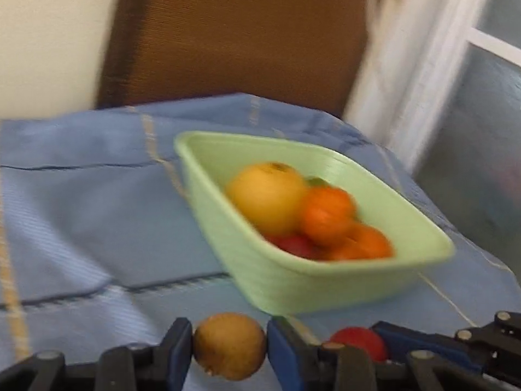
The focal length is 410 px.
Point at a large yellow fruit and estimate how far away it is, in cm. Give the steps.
Pixel: (266, 193)
Edges: (245, 168), (298, 222)
Apparent size = sqrt((298 - 245)^2 + (222 - 168)^2) = 76 px
Physical size: about 5.2 cm
Depth = focal length * physical size / apparent size = 410 * 5.2 / 76 = 28.1 cm
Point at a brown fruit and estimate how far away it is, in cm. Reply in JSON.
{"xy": [229, 344], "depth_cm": 13.9}
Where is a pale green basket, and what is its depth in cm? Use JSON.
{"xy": [278, 282], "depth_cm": 21.0}
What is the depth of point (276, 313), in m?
0.236
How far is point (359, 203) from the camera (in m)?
0.350
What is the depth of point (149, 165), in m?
0.362
